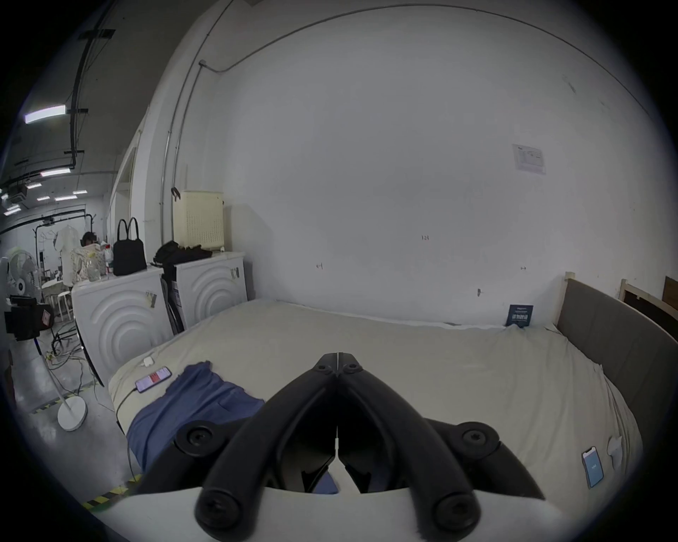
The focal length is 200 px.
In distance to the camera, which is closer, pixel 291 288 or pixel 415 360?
pixel 415 360

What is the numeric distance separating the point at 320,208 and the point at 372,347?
2.855 feet

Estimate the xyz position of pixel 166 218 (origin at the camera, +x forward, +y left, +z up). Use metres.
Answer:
(1.381, 1.621, 0.496)

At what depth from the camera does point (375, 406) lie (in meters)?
0.062

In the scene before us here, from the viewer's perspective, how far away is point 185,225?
3.666 feet

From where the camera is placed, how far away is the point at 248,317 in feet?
3.390

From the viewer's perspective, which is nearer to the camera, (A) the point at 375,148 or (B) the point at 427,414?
(B) the point at 427,414

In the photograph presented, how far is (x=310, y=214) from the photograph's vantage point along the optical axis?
1250 mm

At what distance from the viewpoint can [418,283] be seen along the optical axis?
41.79 inches

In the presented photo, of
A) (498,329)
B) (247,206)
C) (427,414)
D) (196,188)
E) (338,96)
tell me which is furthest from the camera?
(196,188)

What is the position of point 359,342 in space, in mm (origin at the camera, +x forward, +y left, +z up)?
(828, -89, -309)

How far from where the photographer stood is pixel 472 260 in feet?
3.036

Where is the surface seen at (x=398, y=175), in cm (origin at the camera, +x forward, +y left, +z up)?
(99.8, -32.9, 53.1)

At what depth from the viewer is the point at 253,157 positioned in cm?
136.1

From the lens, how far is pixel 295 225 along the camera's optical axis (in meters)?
1.307

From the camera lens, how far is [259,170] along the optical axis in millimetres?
1356

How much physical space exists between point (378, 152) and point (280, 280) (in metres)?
1.083

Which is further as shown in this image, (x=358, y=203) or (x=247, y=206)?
(x=247, y=206)

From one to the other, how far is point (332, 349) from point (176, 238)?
1380 millimetres

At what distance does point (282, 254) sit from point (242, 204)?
0.588m

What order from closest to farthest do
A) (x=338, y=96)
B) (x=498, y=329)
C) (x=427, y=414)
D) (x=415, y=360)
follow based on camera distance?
(x=427, y=414)
(x=415, y=360)
(x=498, y=329)
(x=338, y=96)

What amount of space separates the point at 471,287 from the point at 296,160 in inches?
53.50

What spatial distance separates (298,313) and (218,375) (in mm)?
607
